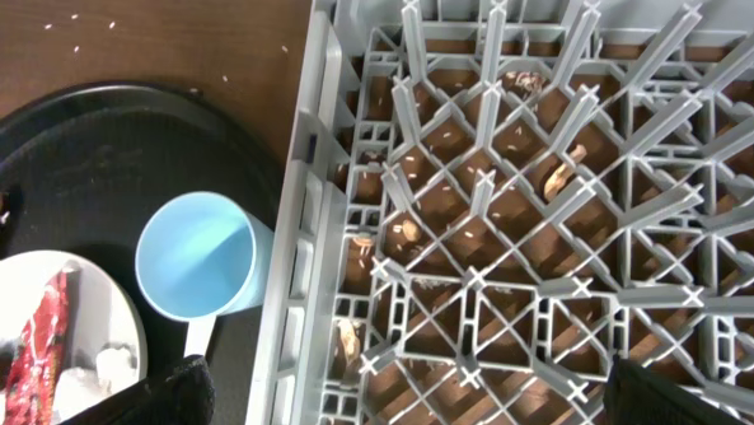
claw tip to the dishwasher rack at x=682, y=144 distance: 304 millimeters.
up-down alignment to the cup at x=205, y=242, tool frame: Down: 61 millimeters.
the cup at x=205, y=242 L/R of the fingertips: Left.
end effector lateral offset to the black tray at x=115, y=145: Left: 257 millimeters.
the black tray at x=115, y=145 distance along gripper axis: 285 millimeters.
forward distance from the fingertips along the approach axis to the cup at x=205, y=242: 192 millimeters.
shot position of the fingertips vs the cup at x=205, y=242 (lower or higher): Lower.
